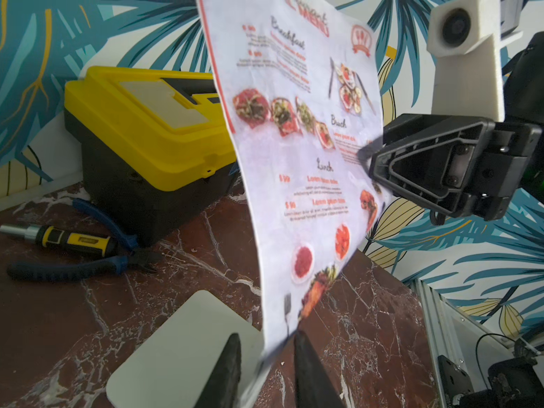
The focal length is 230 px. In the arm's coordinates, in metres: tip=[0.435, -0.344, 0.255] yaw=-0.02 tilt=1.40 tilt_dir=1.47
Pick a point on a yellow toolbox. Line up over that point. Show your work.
Yellow toolbox: pixel (150, 119)
Spot straight below the gripper: (267, 340)
Offset right in the image ~ -0.120 m
Offset up in the image ~ 0.215 m
Image right, in the arm's axes = (cos(yaw), sin(yaw)) = (cos(-0.02), sin(-0.02)) = (1.000, -0.020)
Image up, in the arm's axes = (-sin(yaw), cos(yaw)) = (0.020, 1.000)
Move = offset right * image right + offset up * image up = -0.120 * (1.000, -0.020) + 0.215 * (0.020, 1.000) = (-0.116, 0.217) m
New position = tip + move = (0.435, -0.344) + (-0.116, 0.217) = (0.319, -0.127) m
Distance to move = sqrt((-0.116)**2 + 0.217**2) = 0.246 m
Already lined up (within 0.02 m)? 0.246 >= 0.02, so no
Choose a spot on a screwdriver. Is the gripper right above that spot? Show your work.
Screwdriver: pixel (60, 236)
Spot straight below the gripper: (267, 340)
Offset right in the image ~ -0.181 m
Offset up in the image ~ 0.161 m
Image right, in the arm's axes = (cos(yaw), sin(yaw)) = (cos(-0.02), sin(-0.02)) = (1.000, -0.020)
Image up, in the arm's axes = (-sin(yaw), cos(yaw)) = (0.020, 1.000)
Move = offset right * image right + offset up * image up = -0.181 * (1.000, -0.020) + 0.161 * (0.020, 1.000) = (-0.178, 0.165) m
New position = tip + move = (0.435, -0.344) + (-0.178, 0.165) = (0.257, -0.179) m
Distance to move = sqrt((-0.178)**2 + 0.165**2) = 0.243 m
Lined up (within 0.02 m)? 0.243 >= 0.02, so no
